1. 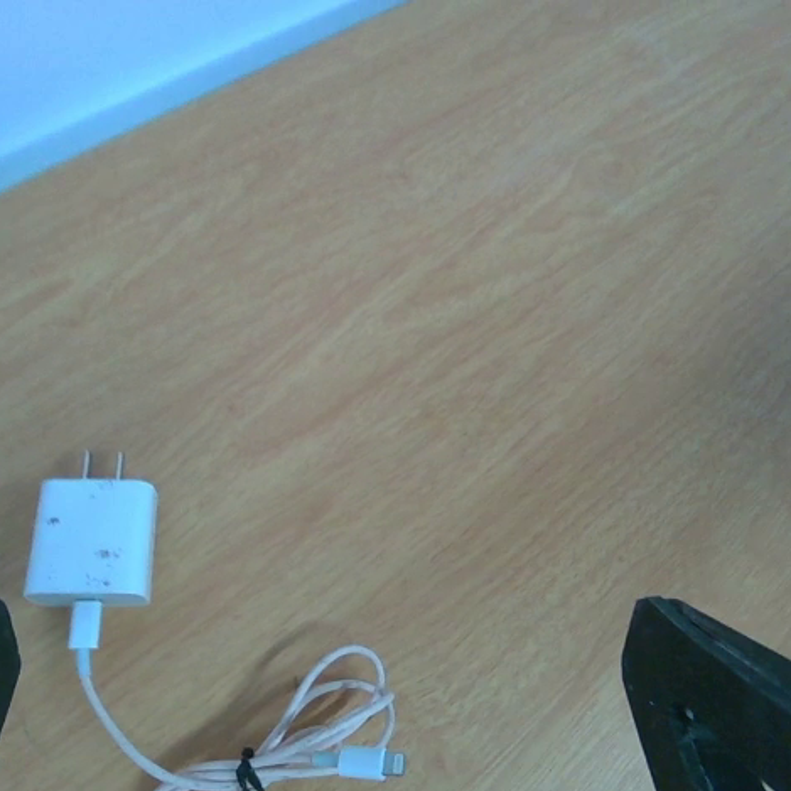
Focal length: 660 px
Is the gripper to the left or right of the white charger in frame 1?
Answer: Right.
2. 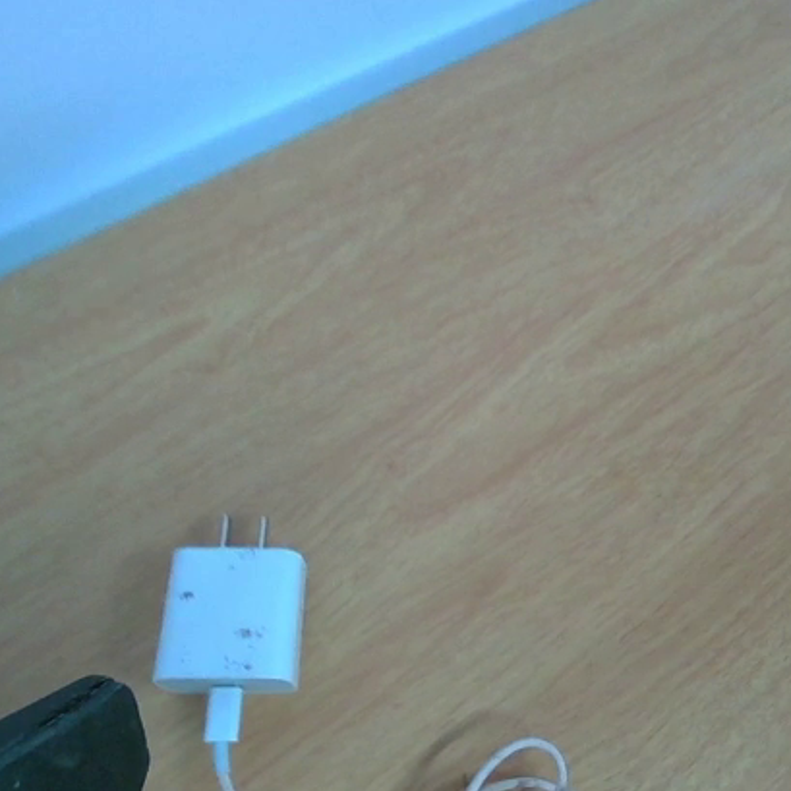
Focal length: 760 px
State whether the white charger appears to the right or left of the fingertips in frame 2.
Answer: Left.
